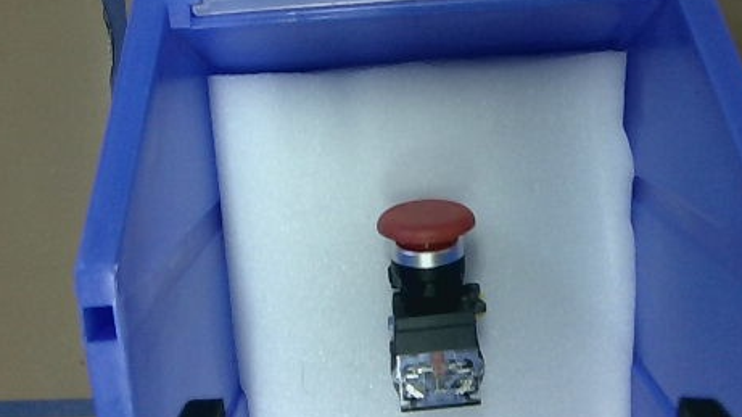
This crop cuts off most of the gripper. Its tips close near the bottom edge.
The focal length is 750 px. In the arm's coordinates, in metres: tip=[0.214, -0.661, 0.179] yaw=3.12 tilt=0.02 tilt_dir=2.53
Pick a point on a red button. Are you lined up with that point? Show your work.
Red button: at (422, 224)
Going straight down, the gripper lands at: (430, 260)
Gap right in the picture ≈ -0.002 m
Gap up in the picture ≈ 0.014 m
Picture right, in the arm's axes = (cos(yaw), sin(yaw)) = (cos(3.12), sin(3.12)) = (-1.000, 0.022)
Picture up, in the arm's axes = (-sin(yaw), cos(yaw)) = (-0.022, -1.000)
Move = gap right × picture right + gap up × picture up = -0.002 × (-1.000, 0.022) + 0.014 × (-0.022, -1.000) = (0.002, -0.014) m
New position = tip + move = (0.214, -0.661) + (0.002, -0.014) = (0.216, -0.675) m
Length of the move = √(0.002² + (-0.014)²) = 0.014 m
Lined up (within 0.02 m)? 0.014 < 0.02, so yes
